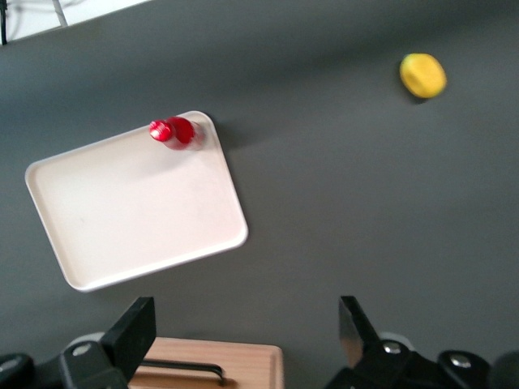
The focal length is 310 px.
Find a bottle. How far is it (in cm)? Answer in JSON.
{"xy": [179, 133], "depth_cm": 44.5}
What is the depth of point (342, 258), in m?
0.61
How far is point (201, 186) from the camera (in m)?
0.59
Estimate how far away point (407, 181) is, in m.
0.59
